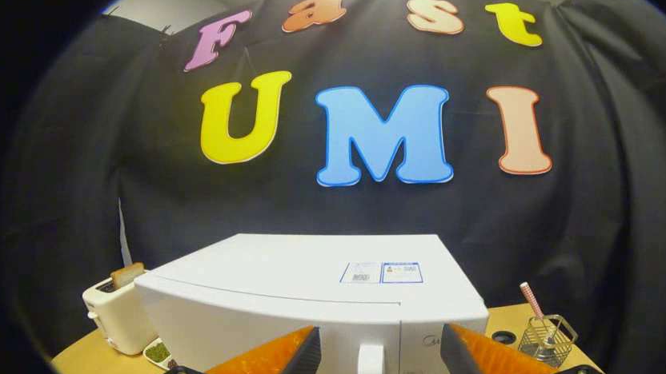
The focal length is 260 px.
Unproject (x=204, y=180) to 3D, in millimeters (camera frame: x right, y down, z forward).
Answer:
(-397, -38, 742)

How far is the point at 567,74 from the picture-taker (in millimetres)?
477

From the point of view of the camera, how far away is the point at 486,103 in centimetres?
56.9

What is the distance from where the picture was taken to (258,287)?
0.716 feet

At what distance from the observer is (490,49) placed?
1.883 feet

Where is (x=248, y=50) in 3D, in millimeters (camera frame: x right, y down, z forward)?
(-316, -550, 761)

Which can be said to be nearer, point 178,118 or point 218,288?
point 218,288

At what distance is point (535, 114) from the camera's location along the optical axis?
1.721ft

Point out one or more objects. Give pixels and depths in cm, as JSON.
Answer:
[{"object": "closed white boxy microwave", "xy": [313, 312], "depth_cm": 16.8}]

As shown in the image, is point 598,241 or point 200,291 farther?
point 598,241

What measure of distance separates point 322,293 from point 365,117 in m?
0.544

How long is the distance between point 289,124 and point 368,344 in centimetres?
65.0

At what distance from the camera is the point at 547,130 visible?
1.683 ft

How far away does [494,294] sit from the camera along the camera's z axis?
513mm

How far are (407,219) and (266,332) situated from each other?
50.2 centimetres

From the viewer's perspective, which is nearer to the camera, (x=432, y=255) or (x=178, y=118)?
(x=432, y=255)

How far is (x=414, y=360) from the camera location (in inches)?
5.91

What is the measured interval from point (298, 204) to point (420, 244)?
40.2cm
